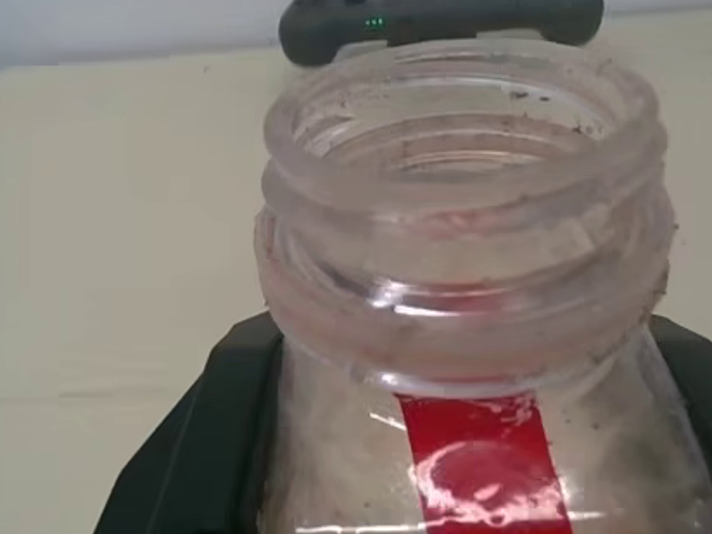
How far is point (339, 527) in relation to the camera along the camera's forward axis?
62 millimetres

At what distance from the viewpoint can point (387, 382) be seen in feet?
0.22

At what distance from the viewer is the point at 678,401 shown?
0.219 ft

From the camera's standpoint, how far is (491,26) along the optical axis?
0.45 meters

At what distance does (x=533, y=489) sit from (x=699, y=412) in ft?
0.06

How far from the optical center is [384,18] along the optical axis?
17.93 inches

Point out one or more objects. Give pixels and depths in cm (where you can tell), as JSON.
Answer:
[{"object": "bottle", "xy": [469, 365]}, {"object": "controller", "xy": [441, 12], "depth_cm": 45.1}]

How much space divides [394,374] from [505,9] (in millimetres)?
431

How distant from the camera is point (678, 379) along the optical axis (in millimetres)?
69

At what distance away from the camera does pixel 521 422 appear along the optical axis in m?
0.06

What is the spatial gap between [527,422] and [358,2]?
0.45 meters

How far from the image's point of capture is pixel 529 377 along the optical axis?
0.212ft

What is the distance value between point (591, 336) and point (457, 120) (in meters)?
0.03

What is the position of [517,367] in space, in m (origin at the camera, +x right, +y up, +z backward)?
(0.015, -0.010, -0.064)

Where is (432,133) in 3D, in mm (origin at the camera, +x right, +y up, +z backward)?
(9, 16, -81)
